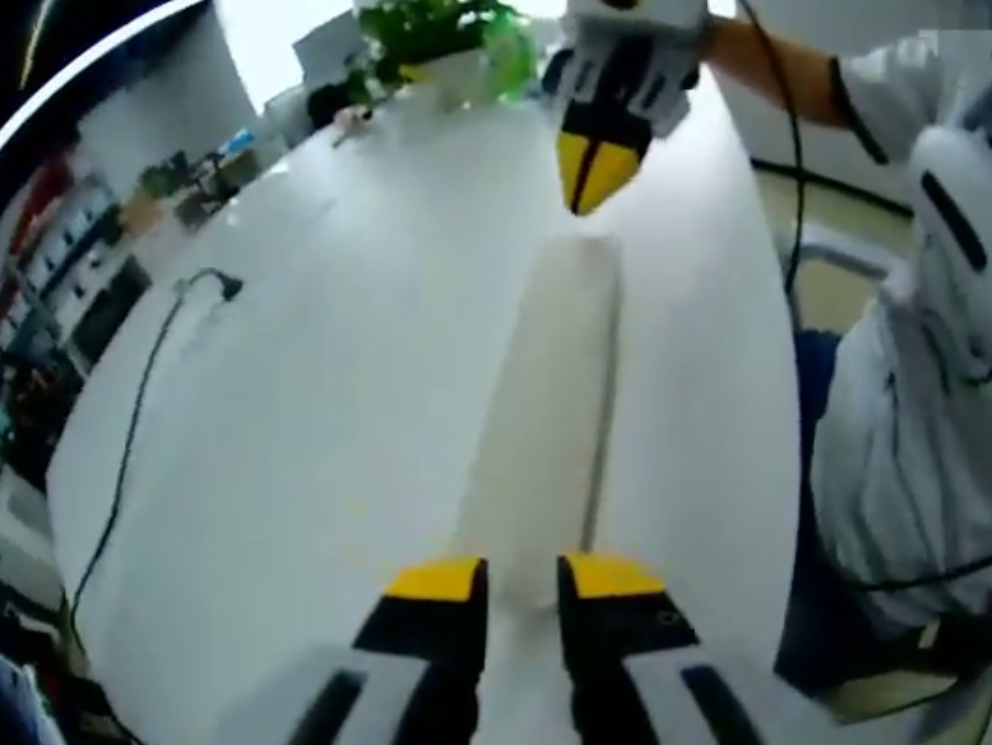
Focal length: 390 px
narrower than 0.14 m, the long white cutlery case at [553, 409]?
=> Yes.
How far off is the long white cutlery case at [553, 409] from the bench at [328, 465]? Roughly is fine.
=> About 0.15 m.
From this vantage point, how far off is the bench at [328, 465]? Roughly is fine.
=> About 0.22 m.
